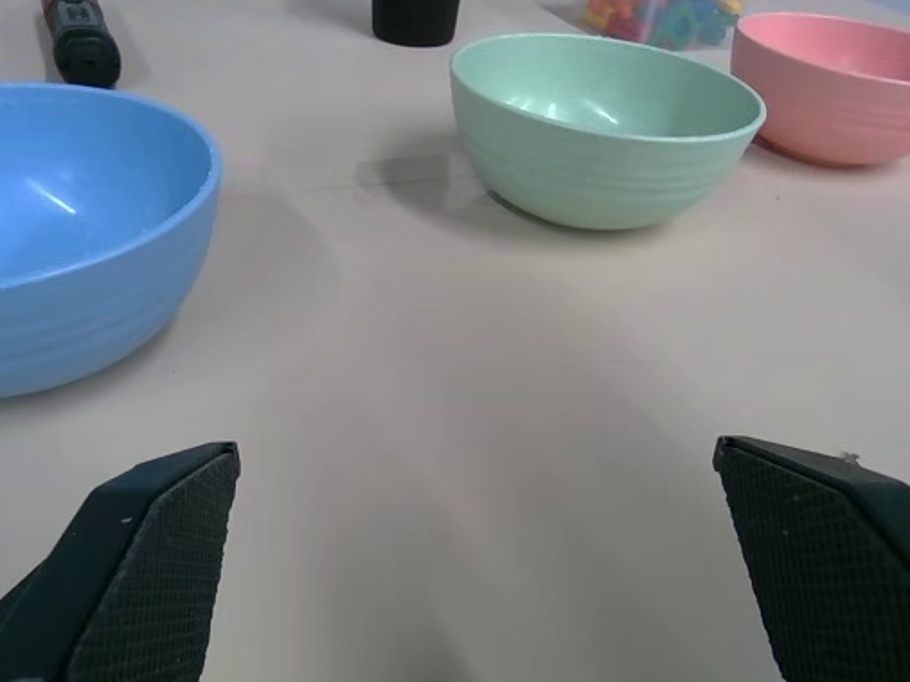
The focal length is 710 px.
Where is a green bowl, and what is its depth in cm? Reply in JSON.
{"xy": [648, 116], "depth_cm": 34.8}
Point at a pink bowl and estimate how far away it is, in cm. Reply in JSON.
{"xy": [855, 92], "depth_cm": 34.1}
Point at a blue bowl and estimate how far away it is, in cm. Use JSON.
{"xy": [27, 224], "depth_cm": 26.4}
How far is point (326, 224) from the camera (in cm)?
31.4
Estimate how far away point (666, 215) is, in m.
0.297
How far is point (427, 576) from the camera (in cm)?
18.0
